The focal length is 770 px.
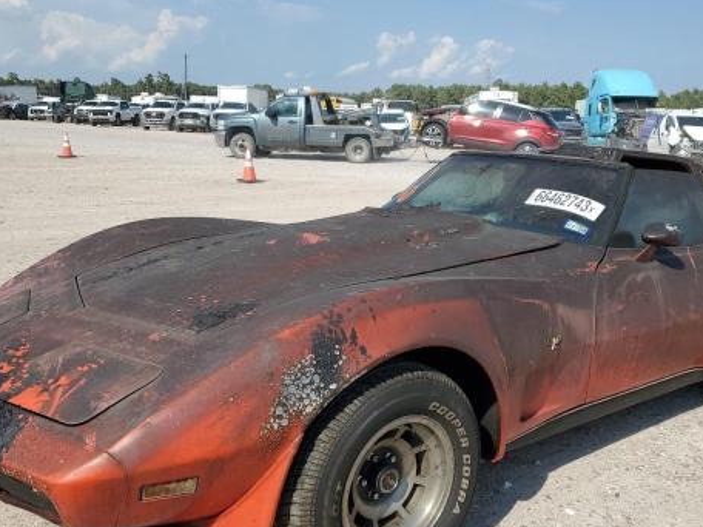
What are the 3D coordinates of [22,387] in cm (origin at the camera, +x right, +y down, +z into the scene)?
(-96, 36, 227)

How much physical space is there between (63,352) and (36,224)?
293 inches

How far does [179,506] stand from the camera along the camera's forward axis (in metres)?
2.05

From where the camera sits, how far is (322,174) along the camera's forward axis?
1698 cm

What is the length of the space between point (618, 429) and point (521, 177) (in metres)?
1.36

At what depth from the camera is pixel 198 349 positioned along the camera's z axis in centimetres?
224

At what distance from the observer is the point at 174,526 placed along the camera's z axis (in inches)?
87.5

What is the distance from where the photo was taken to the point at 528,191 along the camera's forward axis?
11.8 feet

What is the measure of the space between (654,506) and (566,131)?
26506 millimetres

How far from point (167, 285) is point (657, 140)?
23.4m

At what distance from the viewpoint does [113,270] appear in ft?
10.3

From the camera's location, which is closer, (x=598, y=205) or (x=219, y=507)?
(x=219, y=507)

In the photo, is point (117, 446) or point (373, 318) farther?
point (373, 318)

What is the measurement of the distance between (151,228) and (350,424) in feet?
6.27

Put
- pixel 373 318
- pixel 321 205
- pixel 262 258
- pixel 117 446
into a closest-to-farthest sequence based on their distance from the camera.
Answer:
1. pixel 117 446
2. pixel 373 318
3. pixel 262 258
4. pixel 321 205

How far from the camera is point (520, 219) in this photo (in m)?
3.48

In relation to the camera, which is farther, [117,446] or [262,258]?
[262,258]

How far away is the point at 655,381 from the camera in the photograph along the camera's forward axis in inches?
135

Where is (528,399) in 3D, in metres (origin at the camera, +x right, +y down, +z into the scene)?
(0.65, 0.50, 2.80)

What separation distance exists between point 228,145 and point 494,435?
19.6m

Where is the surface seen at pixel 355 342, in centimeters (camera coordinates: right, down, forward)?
(1, 23, 226)

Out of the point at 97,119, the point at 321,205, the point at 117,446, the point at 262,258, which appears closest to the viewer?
the point at 117,446

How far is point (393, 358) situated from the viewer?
2.39 meters
